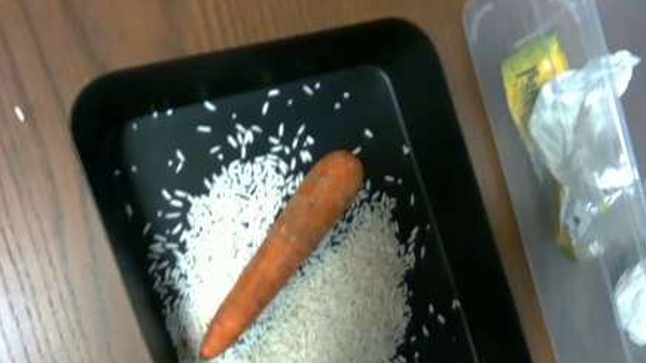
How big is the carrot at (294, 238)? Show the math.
Real size ≈ 12.3 cm
Endpoints: (218, 355), (350, 155)
Size in the image = √((350 - 218)² + (355 - 155)²) = 240 px
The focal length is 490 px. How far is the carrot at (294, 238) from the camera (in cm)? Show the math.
Distance = focal length · real size / size in the image = 490 · 12.3 / 240 = 25.1 cm
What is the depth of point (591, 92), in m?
0.240
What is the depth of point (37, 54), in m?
0.234
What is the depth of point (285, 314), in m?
0.266
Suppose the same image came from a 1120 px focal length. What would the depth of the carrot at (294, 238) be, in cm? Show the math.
Distance = focal length · real size / size in the image = 1120 · 12.3 / 240 = 57.4 cm
